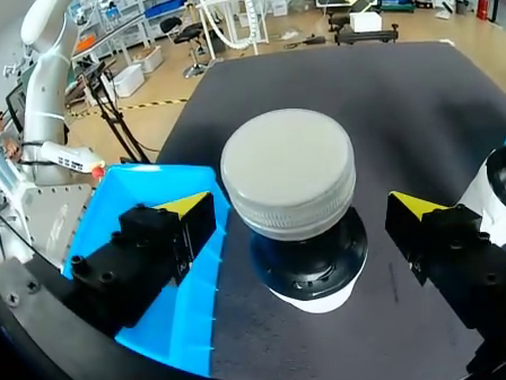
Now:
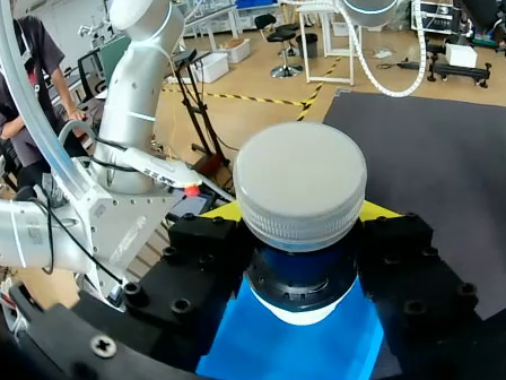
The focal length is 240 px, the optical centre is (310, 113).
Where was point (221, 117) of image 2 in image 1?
[142, 125]
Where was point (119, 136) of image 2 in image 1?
[36, 135]
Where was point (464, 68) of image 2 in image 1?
[370, 32]
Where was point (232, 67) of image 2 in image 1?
[147, 76]
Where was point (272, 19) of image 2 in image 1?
[178, 21]
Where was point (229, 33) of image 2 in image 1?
[142, 44]
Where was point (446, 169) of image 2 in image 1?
[302, 100]
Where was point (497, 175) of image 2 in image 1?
[362, 97]
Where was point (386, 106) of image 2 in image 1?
[252, 64]
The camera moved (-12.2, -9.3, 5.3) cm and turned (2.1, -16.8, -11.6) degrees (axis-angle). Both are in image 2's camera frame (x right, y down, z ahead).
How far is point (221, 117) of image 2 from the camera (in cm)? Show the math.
In image 1: (142, 125)
Lens distortion: too large to triangulate
Estimated depth ≈ 193.7 cm
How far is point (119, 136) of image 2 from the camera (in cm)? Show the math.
In image 1: (36, 135)
Lens distortion: too large to triangulate
Estimated depth ≈ 33.8 cm
